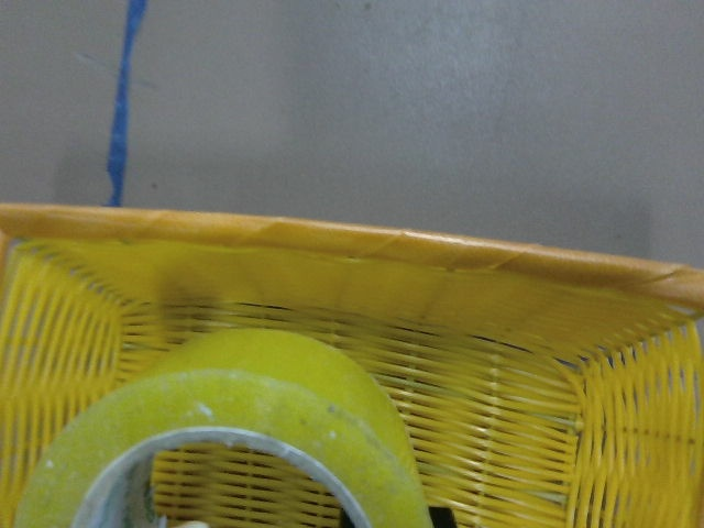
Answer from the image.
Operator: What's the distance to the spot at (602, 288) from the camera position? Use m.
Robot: 0.175 m.
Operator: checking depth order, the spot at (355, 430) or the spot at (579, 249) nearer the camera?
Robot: The spot at (355, 430).
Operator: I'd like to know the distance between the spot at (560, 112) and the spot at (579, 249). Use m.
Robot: 0.066 m.
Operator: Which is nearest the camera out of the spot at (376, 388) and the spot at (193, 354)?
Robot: The spot at (193, 354).
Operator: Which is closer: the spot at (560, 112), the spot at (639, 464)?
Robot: The spot at (639, 464).
